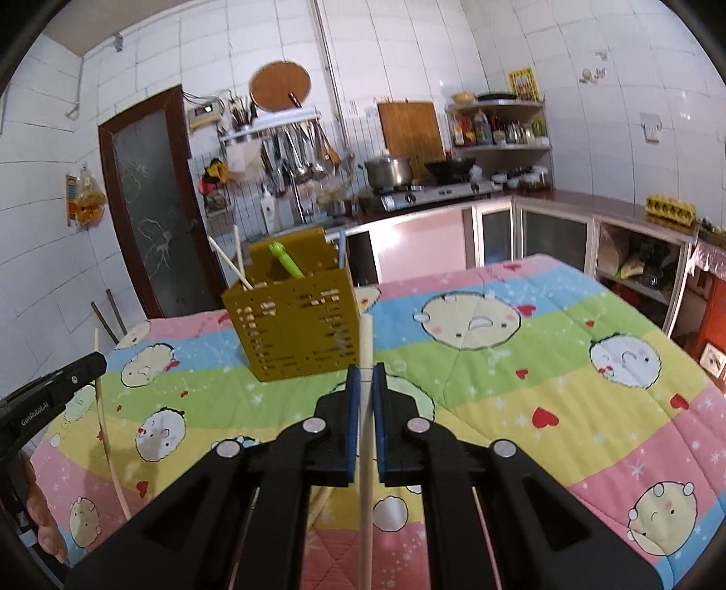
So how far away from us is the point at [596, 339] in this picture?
24.9 centimetres.

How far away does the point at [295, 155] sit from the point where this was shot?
140.1 centimetres.

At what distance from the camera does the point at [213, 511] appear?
4.1 centimetres.

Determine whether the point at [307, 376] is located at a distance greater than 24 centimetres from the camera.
Yes.

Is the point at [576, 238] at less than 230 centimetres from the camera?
Yes.

